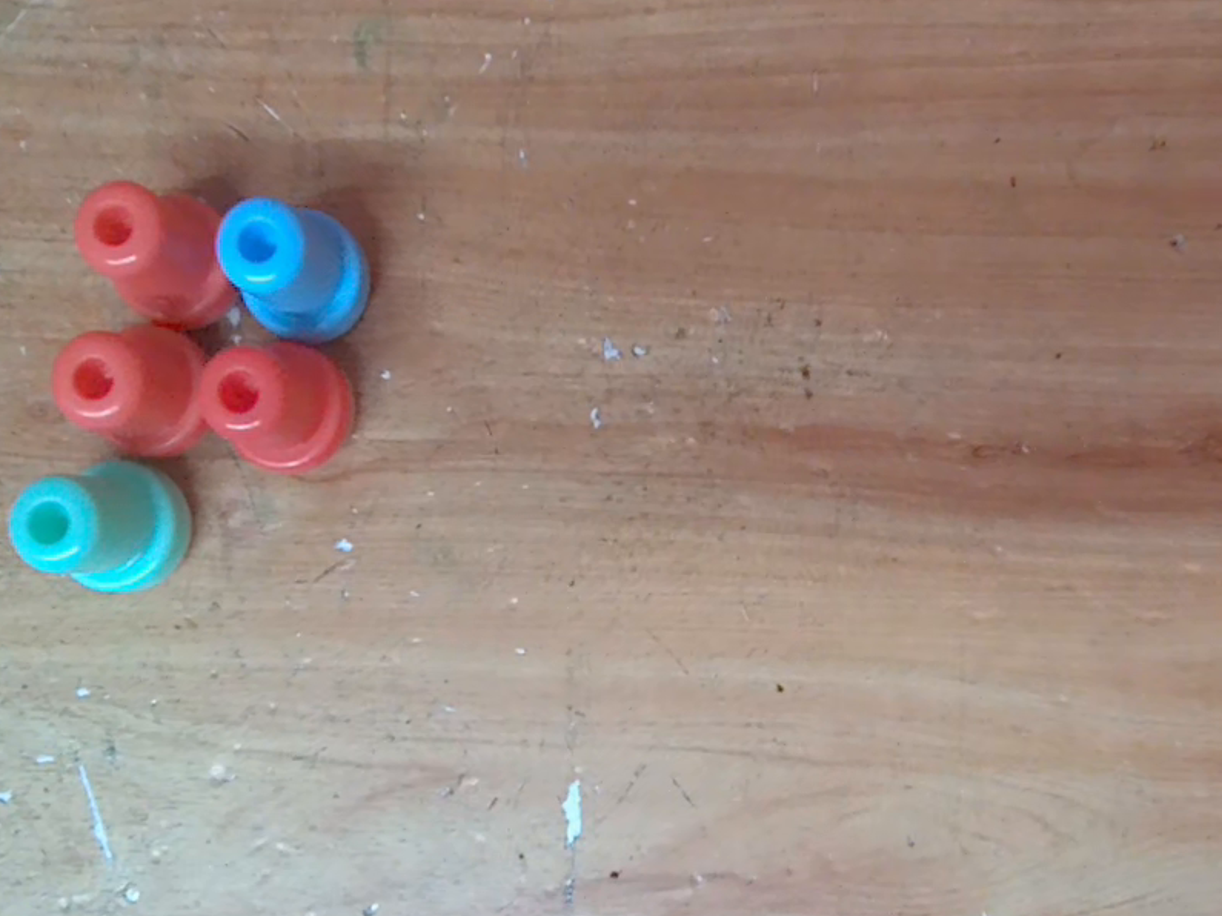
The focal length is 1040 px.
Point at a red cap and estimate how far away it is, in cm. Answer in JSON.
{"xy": [148, 237], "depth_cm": 19.8}
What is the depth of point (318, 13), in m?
0.24
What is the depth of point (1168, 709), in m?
0.23
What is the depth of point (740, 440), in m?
0.23
